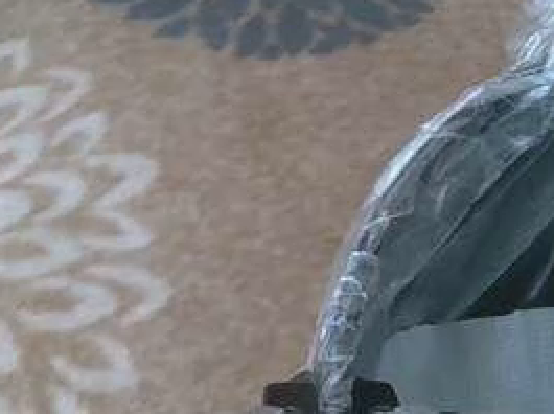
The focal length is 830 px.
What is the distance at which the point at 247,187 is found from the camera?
22.90 inches

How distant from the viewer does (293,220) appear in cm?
56.9

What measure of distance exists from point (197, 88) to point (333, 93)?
0.341ft

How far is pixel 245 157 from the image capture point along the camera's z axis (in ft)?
1.953

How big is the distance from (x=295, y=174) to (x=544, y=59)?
0.385 meters

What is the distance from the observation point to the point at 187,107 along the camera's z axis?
616mm

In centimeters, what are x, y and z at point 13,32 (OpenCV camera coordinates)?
(-20.6, -13.7, 64.5)

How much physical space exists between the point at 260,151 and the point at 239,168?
22 mm

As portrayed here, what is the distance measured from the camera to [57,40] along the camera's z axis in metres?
0.643

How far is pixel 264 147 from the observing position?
1.973 ft

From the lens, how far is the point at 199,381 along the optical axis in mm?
500

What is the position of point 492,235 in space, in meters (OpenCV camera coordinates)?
(0.057, 0.007, 0.216)

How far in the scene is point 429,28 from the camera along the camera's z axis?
0.681 meters

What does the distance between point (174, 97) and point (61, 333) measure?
0.203 metres

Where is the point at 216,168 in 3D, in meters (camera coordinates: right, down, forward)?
(-0.043, -0.027, 0.588)

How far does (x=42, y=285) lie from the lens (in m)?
0.528

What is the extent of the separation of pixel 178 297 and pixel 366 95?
0.223 metres
